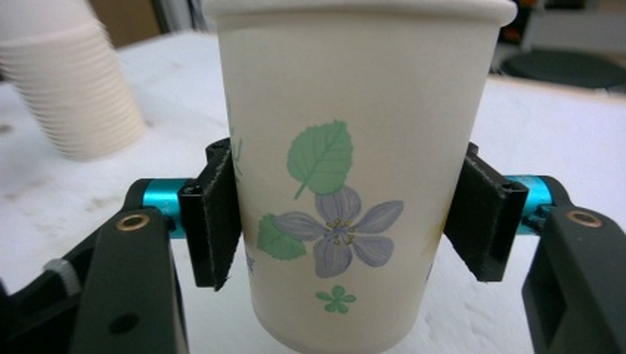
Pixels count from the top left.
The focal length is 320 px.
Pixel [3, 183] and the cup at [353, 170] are 0.310 metres apart.
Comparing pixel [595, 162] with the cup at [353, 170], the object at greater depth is pixel [595, 162].
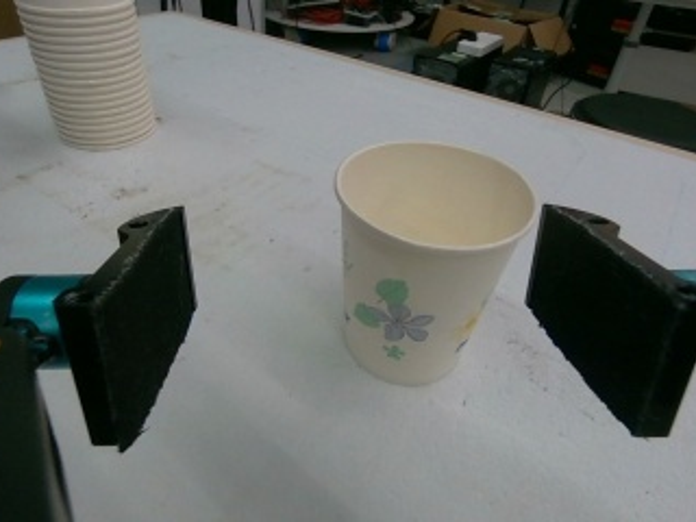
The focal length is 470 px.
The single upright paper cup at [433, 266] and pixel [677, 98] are 1.878 metres apart.
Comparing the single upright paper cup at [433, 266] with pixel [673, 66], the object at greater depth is pixel [673, 66].
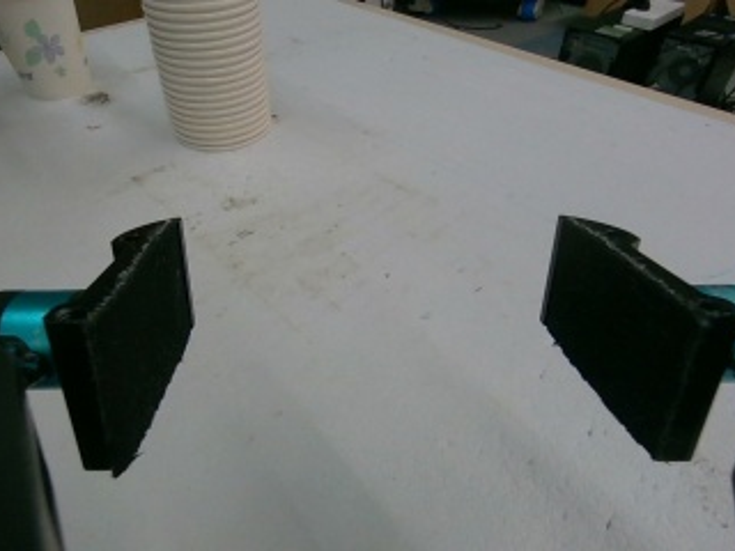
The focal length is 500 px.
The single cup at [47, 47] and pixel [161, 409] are 0.338 metres apart.
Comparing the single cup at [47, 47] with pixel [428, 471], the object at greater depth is the single cup at [47, 47].
